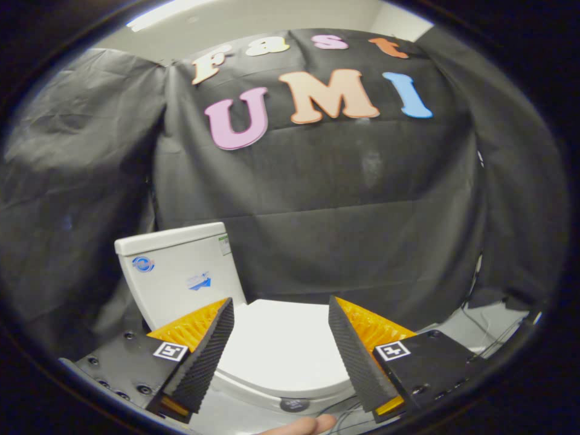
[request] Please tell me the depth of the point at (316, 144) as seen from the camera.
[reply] 709 millimeters.
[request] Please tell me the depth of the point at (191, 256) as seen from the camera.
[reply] 483 millimeters.
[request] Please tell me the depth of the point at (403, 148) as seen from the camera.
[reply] 663 millimeters.
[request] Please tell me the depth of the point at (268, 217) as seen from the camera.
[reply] 773 millimeters.
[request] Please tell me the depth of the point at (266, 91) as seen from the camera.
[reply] 683 millimeters.
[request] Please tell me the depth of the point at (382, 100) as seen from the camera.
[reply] 632 millimeters.
